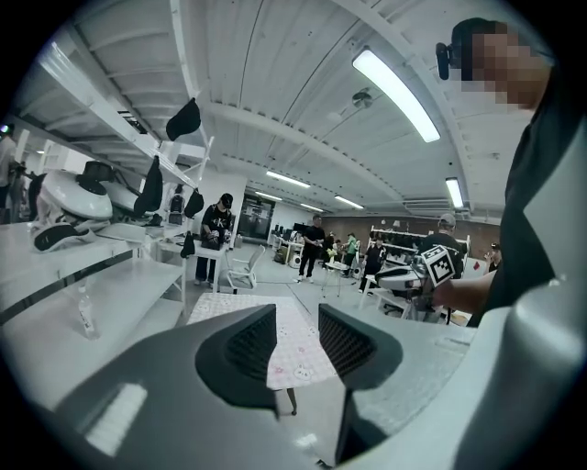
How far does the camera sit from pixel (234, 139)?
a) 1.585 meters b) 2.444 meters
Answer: b) 2.444 meters
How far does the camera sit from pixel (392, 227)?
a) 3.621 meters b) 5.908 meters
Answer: a) 3.621 meters
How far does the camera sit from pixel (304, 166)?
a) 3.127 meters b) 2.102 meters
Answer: a) 3.127 meters
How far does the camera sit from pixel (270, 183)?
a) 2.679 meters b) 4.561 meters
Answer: b) 4.561 meters
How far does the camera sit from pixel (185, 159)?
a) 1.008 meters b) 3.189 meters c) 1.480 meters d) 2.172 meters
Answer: b) 3.189 meters
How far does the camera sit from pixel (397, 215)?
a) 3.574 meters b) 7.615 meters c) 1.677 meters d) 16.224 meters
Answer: a) 3.574 meters
